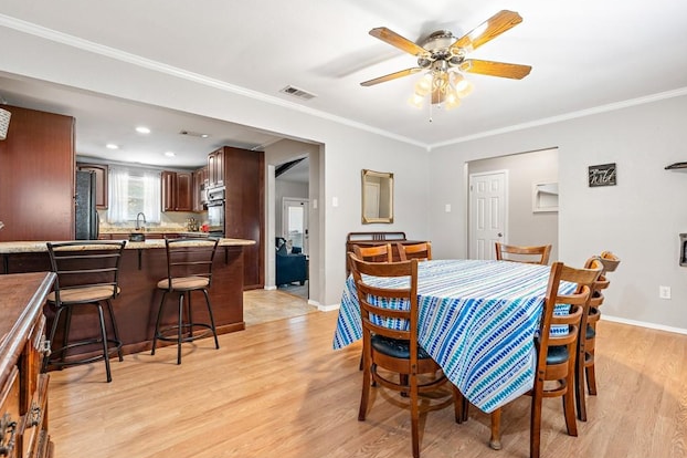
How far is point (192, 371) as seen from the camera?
2.40m

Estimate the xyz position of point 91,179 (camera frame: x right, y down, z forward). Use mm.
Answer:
(-2922, -570, 3886)

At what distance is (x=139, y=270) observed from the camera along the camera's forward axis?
279cm

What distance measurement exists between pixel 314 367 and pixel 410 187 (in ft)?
11.2

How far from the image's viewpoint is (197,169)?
24.2 ft

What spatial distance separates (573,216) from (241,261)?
377cm

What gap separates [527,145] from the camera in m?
4.28

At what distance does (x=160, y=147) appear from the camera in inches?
215

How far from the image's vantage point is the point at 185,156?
6199mm

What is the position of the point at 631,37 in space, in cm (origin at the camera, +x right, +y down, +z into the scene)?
(200, -134, 232)

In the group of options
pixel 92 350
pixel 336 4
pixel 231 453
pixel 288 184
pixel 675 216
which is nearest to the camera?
pixel 231 453

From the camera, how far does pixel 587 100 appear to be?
11.4 ft

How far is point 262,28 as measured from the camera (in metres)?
2.26

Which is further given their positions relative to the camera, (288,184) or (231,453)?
(288,184)

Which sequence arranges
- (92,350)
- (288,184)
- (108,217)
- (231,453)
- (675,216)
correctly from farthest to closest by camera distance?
(288,184), (108,217), (675,216), (92,350), (231,453)

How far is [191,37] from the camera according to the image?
2352 mm

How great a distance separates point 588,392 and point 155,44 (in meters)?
3.75

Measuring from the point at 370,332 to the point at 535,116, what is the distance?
12.0 feet

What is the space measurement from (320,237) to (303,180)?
439cm

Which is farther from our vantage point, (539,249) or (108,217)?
(108,217)

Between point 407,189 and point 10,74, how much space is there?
431cm

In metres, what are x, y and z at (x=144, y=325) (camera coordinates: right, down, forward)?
(-1.66, 0.81, 2.80)

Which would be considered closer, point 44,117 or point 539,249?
point 539,249
